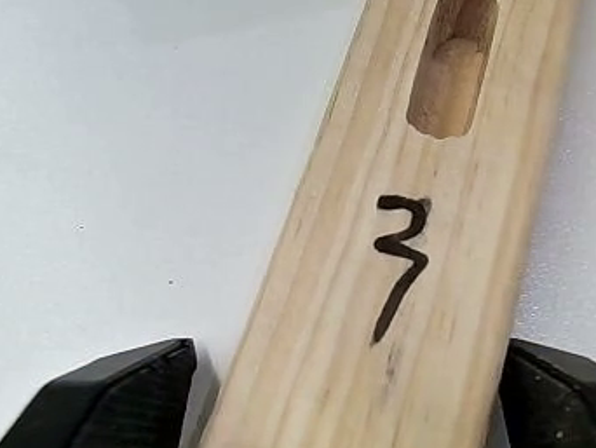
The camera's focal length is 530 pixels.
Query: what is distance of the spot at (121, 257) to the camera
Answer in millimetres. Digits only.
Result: 116
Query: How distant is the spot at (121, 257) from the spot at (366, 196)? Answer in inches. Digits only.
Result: 2.2
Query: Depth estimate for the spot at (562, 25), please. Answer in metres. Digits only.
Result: 0.107
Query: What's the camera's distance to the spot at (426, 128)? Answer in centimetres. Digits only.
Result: 10.4
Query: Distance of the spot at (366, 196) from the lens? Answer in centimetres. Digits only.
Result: 9.5
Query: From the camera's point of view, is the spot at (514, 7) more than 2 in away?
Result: Yep
